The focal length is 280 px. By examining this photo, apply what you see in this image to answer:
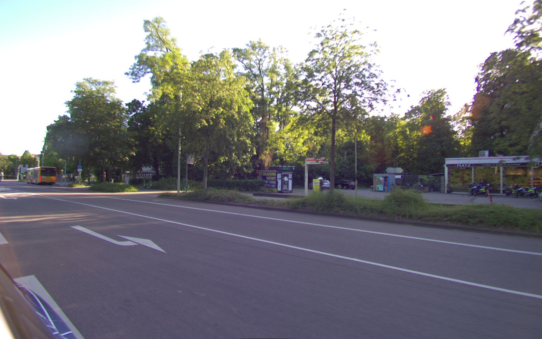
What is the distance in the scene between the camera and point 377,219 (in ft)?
36.8

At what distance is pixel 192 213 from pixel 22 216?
246 inches

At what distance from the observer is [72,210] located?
12.5 m

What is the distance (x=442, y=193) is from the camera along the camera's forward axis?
33.4 m

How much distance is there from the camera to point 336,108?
14.1 m

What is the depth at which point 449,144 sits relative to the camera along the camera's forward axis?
151 ft

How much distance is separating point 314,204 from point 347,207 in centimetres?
172

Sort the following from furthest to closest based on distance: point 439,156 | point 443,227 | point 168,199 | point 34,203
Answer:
point 439,156
point 168,199
point 34,203
point 443,227

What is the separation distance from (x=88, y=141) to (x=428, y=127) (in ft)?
166

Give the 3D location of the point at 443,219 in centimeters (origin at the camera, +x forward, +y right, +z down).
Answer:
(1010, 634, 177)

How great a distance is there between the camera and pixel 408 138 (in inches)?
2026

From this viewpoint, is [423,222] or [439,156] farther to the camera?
[439,156]

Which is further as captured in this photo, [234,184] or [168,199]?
[234,184]

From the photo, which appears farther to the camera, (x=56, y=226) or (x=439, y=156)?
(x=439, y=156)

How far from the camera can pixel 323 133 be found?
13.7 meters

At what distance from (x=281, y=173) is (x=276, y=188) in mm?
1896

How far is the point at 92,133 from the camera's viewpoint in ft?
107

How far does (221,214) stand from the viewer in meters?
12.1

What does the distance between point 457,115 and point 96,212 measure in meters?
91.1

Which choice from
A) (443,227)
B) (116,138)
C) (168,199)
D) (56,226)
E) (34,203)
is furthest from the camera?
(116,138)

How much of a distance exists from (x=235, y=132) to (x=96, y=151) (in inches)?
749

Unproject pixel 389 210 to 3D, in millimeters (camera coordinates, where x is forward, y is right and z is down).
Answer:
(11394, 4945, 1630)

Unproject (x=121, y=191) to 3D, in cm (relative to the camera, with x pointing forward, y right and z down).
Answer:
(2929, -1509, 231)
